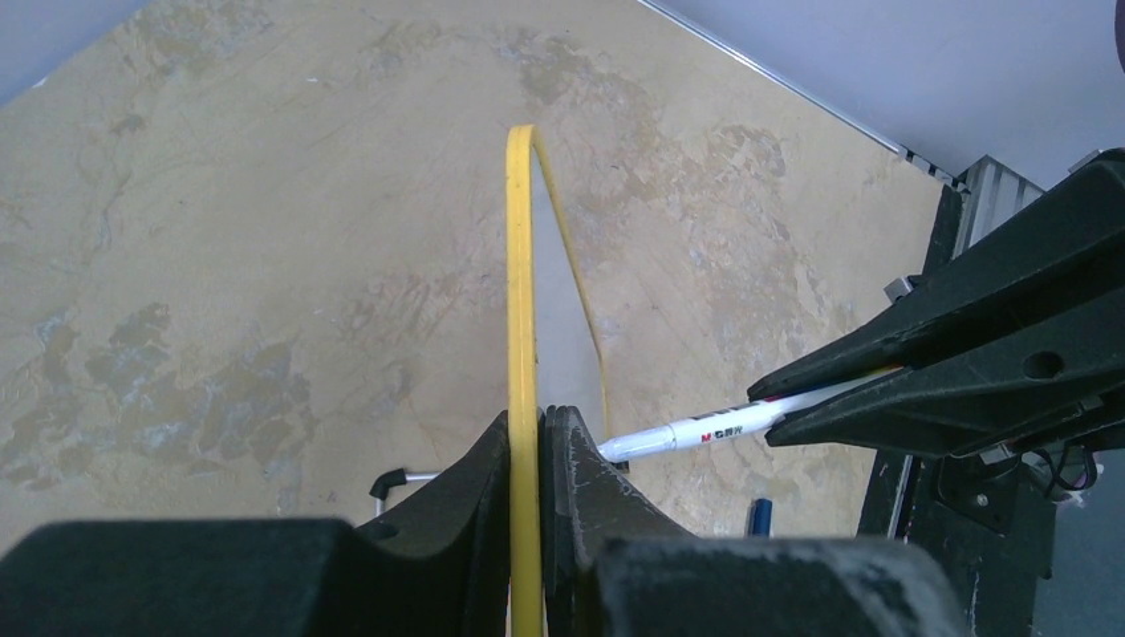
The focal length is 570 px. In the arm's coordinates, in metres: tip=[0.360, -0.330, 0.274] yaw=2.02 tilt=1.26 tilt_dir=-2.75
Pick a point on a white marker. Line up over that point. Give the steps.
White marker: pixel (736, 421)
Where the gripper would land: (540, 417)
Gap right in the picture ≈ 0.070 m
Gap up in the picture ≈ 0.010 m
Picture right, in the arm's axes = (cos(yaw), sin(yaw)) = (cos(2.02), sin(2.02)) = (-0.434, 0.901)
Picture up, in the arm's axes = (-sin(yaw), cos(yaw)) = (-0.901, -0.434)
Move = gap right × picture right + gap up × picture up = 0.070 × (-0.434, 0.901) + 0.010 × (-0.901, -0.434) = (-0.039, 0.059) m
Goal = tip + move = (0.360, -0.330) + (-0.039, 0.059) = (0.321, -0.271) m
Length of the move = √((-0.039)² + 0.059²) = 0.071 m
Lined up to begin with (within 0.02 m)? 0.071 ≥ 0.02, so no
